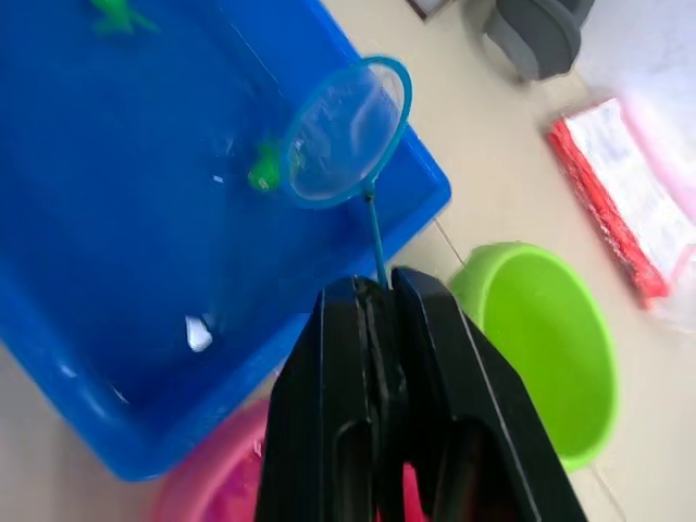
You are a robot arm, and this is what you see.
(1) Determine whether pixel (604,485) or pixel (228,107) is closer to the camera.
Solution: Closer: pixel (228,107)
(2) Let me know the depth of pixel (232,339).
Solution: 0.205m from the camera.
(3) distance camera pixel (660,110)
Solution: Roughly 0.493m from the viewpoint.
(4) Between pixel (537,78) and pixel (325,152), what's closest to the camera?
Solution: Looks like pixel (325,152).
(5) How long would a straight line from pixel (537,78) to pixel (607,394) be?
Solution: It comes to 0.307m.
(6) Estimate how far from the lens pixel (607,394) is.
Solution: Maybe 0.234m.
